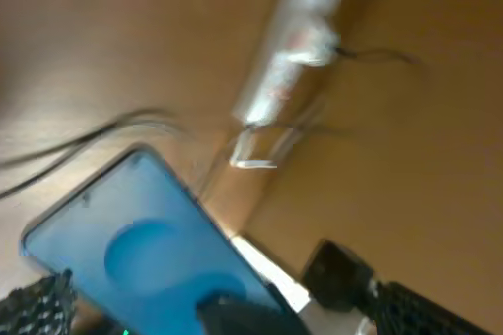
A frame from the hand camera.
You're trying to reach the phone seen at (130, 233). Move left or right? left
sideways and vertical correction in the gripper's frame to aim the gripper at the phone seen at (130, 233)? left: 1.9 inches, down: 0.8 inches
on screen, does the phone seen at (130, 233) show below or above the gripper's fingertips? above
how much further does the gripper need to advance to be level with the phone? about 2.4 inches
